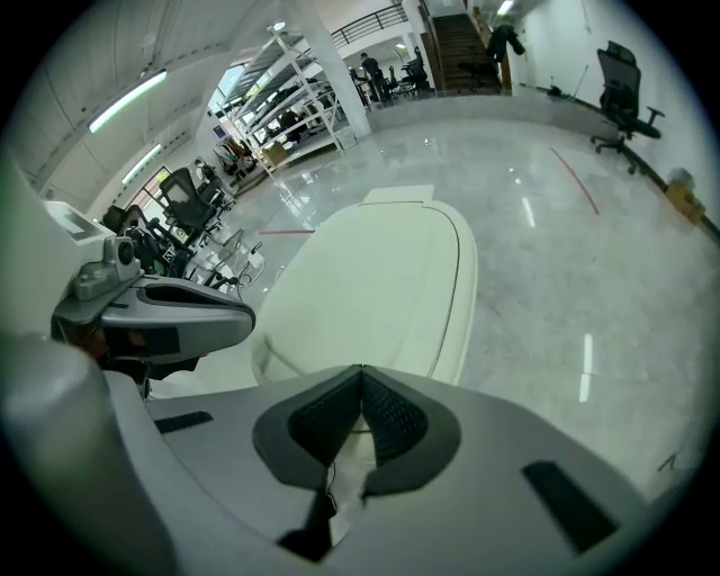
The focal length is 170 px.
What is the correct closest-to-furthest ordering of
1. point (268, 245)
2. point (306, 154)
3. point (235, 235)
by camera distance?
point (268, 245)
point (235, 235)
point (306, 154)

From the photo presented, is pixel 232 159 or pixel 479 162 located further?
pixel 232 159

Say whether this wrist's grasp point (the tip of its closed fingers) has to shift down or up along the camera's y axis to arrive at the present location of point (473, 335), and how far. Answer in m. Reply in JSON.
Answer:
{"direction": "down", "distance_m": 0.092}

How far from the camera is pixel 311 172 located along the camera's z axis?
6.151 ft

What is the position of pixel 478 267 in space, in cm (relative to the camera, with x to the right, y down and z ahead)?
(39.7, -6.1, 51.5)

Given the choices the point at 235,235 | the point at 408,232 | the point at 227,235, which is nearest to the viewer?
the point at 408,232

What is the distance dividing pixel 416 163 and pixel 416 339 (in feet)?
4.396

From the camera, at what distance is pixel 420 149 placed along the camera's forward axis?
1173mm

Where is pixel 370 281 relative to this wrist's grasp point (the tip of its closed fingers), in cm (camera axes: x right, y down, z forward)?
(1.4, -5.6, 4.1)

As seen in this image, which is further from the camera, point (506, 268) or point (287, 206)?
point (287, 206)

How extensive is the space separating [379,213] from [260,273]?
1.072 metres

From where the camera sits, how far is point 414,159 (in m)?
1.091

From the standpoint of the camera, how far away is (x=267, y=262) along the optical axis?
1.064 meters

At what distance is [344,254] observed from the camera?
0.566 ft

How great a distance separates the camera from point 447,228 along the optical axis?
0.514 feet

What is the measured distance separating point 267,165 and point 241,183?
6.672 ft

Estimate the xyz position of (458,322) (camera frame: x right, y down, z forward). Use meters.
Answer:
(0.075, 0.029, 0.121)

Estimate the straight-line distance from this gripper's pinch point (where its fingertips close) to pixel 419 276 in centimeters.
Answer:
8.6

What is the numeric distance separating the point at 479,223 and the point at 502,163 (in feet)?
2.112

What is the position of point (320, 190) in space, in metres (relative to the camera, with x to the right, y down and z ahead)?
(-0.380, -0.843, 1.384)

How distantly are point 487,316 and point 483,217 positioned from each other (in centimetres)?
44.0

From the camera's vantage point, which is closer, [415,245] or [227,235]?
[415,245]

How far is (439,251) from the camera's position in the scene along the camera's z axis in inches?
5.82

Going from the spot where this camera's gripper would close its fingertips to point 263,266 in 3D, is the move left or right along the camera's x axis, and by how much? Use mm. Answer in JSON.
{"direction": "left", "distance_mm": 659}

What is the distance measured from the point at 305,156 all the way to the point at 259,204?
5.082 feet

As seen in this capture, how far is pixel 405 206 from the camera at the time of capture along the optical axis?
0.194 metres

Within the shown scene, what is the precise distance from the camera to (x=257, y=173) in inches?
140.55
